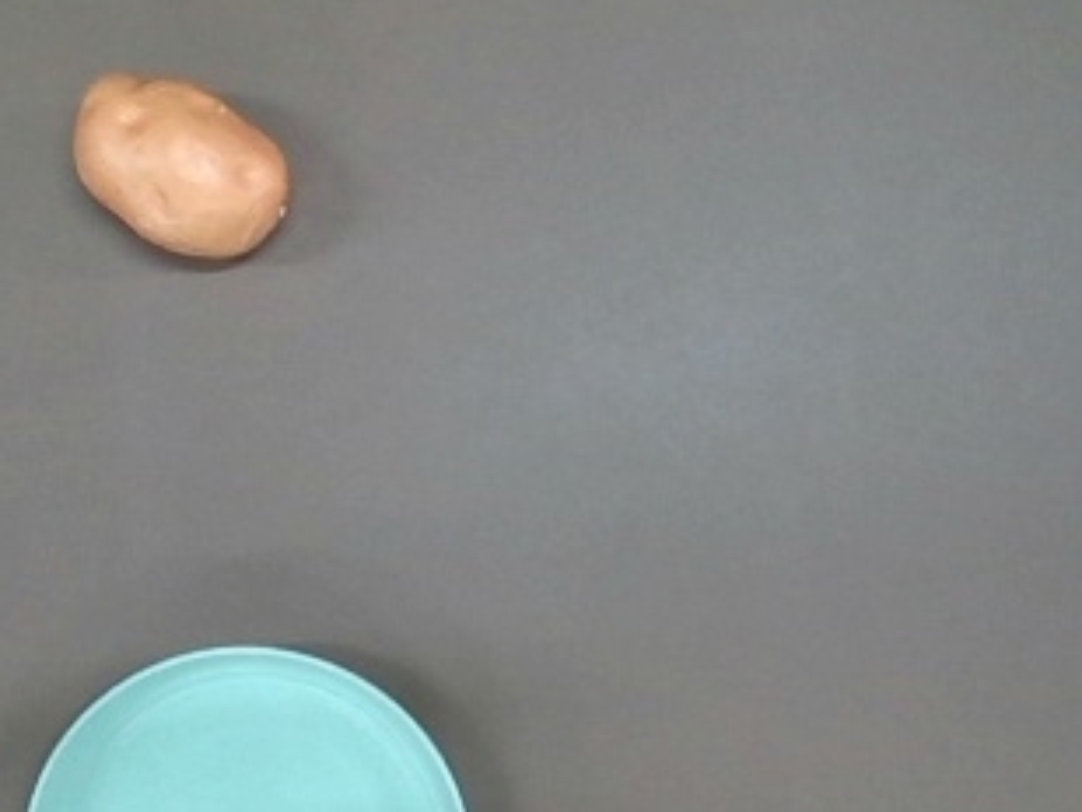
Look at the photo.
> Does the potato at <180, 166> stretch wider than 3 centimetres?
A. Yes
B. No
A. Yes
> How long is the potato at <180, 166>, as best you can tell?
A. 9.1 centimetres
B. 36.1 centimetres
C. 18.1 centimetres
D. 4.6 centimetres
A. 9.1 centimetres
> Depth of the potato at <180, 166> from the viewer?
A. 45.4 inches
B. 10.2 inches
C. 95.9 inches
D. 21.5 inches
D. 21.5 inches
